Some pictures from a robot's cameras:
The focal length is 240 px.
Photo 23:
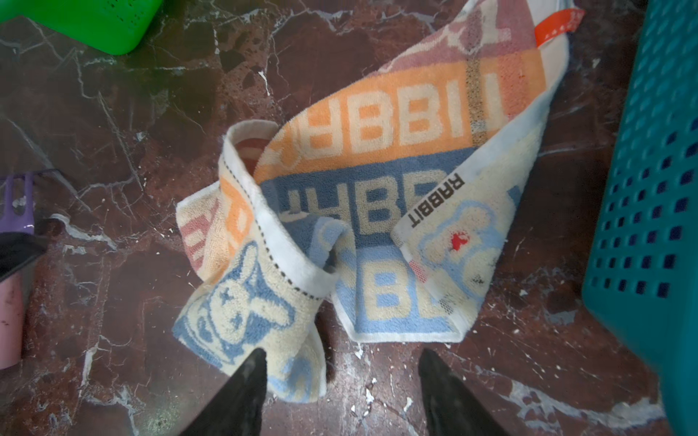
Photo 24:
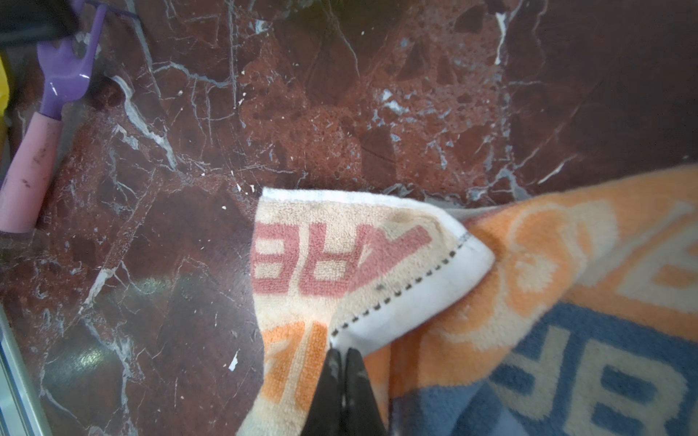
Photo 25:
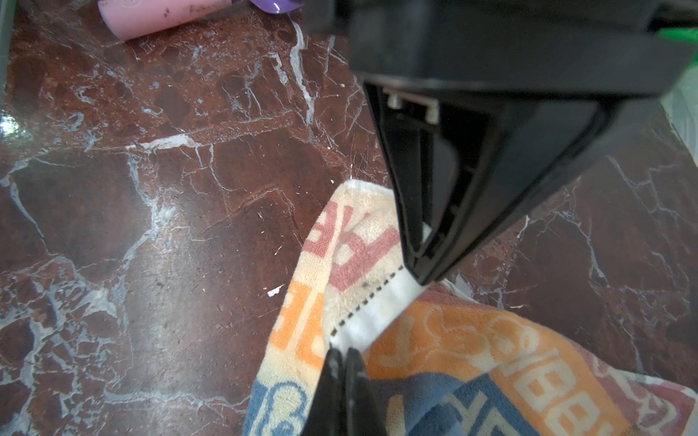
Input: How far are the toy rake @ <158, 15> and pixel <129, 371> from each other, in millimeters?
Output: 260 millimetres
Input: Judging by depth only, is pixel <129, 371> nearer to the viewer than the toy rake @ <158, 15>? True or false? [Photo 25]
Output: True
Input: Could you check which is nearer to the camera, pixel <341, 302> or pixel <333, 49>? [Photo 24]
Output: Pixel <341, 302>
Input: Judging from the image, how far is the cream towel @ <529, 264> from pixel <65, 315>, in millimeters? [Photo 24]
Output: 335 millimetres
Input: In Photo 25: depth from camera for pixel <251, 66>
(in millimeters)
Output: 232 millimetres
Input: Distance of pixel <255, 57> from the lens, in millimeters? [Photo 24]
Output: 176 millimetres
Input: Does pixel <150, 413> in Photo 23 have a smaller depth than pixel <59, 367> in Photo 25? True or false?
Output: False
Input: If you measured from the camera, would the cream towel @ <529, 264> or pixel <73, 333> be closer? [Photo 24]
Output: The cream towel @ <529, 264>
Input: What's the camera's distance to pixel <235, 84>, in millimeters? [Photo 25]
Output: 225 millimetres
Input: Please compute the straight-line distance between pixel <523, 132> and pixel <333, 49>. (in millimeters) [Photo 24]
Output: 119 millimetres
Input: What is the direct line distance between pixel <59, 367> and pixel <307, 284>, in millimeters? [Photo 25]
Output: 164 millimetres
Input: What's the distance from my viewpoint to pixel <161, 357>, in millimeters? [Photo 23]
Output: 235 millimetres
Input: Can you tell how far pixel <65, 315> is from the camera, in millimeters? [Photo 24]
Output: 212 millimetres
